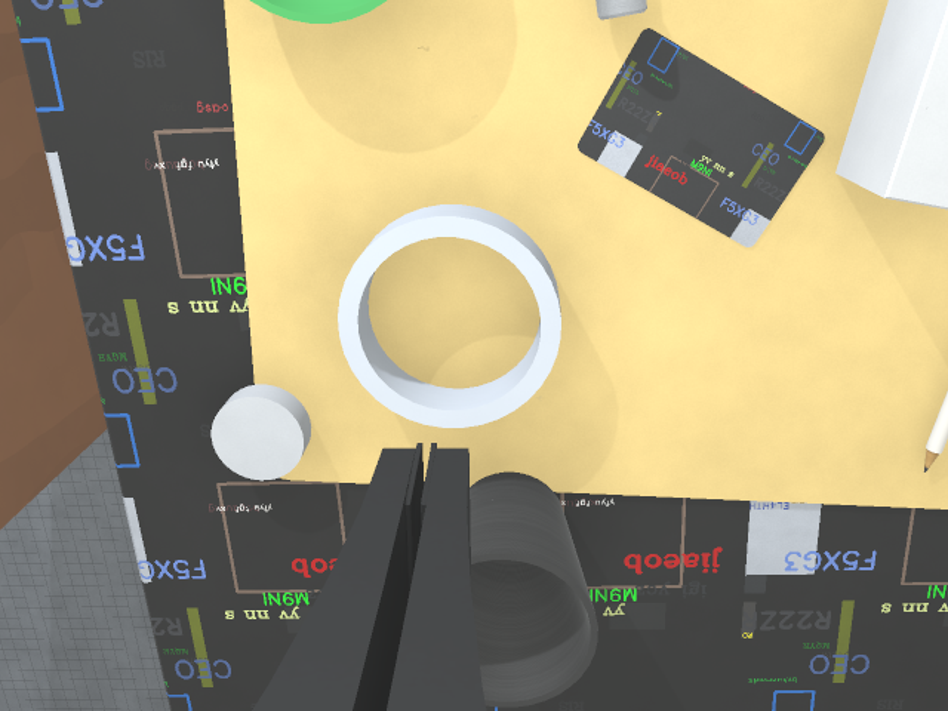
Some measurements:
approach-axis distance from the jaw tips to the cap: 25.4cm
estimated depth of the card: 35.2cm
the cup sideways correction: Right: 1.8cm
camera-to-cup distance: 40.2cm
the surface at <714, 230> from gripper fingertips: 28.3cm
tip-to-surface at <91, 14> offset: Left: 15.6cm, up: 5.3cm, forward: 27.6cm
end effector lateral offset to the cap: Left: 10.1cm
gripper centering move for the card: Right: 8.7cm, up: 0.6cm
